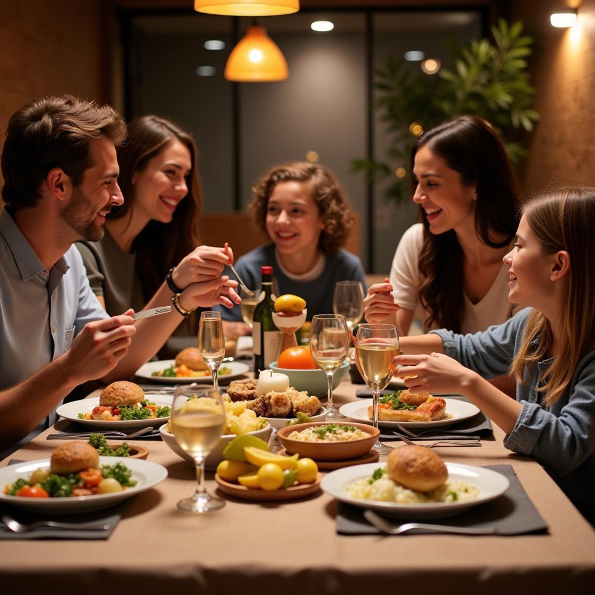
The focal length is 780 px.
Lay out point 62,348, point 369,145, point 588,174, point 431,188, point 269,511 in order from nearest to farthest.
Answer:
point 269,511, point 62,348, point 431,188, point 588,174, point 369,145

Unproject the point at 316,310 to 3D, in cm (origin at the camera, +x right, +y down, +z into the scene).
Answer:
(8, 5, 338)

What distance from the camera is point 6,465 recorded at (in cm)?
143

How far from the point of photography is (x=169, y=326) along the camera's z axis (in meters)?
2.34

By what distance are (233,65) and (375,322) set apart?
2371 mm

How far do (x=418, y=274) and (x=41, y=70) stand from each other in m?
3.58

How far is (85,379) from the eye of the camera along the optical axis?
157cm

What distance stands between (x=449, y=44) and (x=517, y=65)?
0.57 metres

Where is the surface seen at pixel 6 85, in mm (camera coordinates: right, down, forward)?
(-1784, -1304, 4797)

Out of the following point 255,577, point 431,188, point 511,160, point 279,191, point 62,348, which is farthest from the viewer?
point 511,160

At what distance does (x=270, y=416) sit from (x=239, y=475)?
338 mm

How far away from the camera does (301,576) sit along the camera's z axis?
1016 millimetres

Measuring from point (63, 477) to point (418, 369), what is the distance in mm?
698

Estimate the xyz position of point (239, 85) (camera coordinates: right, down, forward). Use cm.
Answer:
(-53, -193, 712)

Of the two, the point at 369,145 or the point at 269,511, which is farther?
the point at 369,145

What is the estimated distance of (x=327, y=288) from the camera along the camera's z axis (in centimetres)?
351

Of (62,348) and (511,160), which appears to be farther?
(511,160)

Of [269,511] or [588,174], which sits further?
[588,174]

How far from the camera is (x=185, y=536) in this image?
1.12 m

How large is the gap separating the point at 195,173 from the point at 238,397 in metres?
1.66

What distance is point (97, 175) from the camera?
2.08 meters

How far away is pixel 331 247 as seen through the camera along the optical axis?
360 centimetres

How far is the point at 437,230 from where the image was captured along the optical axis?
278cm
